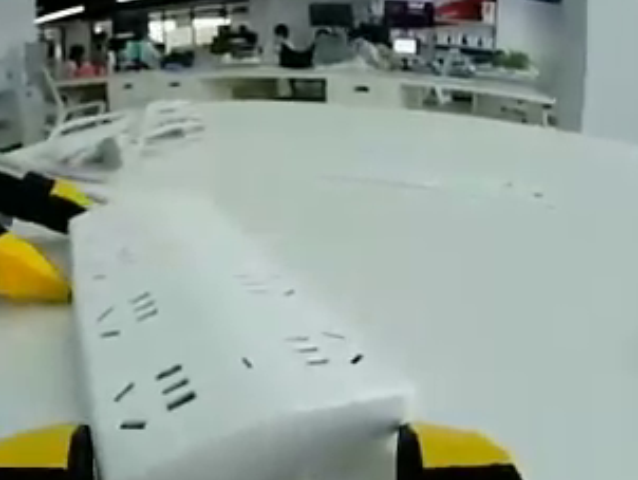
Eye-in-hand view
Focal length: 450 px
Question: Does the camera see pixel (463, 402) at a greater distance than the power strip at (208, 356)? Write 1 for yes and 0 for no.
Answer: 1

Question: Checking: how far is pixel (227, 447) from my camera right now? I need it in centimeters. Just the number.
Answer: 10.6

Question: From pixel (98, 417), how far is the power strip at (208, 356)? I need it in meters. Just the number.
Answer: 0.040

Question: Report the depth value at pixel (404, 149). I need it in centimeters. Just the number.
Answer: 57.9

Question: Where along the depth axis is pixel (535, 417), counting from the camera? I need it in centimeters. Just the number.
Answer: 15.7

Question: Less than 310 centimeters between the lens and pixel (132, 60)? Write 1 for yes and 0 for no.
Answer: 0

